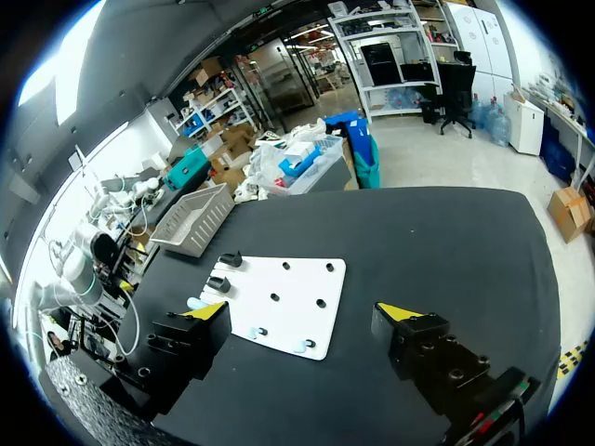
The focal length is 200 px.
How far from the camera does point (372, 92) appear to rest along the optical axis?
7.617 ft

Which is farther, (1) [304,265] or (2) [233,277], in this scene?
(2) [233,277]

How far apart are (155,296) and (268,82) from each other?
5742 millimetres

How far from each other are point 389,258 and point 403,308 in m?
0.084

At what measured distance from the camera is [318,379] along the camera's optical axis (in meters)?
0.204

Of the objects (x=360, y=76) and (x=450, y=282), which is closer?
(x=450, y=282)

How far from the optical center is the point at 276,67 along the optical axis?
3920mm

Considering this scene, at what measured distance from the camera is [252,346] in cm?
27.1

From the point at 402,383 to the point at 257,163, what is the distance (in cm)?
120.3

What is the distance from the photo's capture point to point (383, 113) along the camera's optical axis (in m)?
2.364

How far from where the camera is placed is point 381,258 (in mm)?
287

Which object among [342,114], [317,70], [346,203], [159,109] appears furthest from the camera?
[317,70]

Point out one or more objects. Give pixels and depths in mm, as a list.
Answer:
- board (280, 297): 305 mm

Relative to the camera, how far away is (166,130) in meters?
3.598

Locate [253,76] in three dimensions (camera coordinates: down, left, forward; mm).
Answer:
(-2843, 875, 2637)

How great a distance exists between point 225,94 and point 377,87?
266.9 cm

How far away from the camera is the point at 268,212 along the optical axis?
499mm

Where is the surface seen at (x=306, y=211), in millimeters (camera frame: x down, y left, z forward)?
(-49, -10, 438)
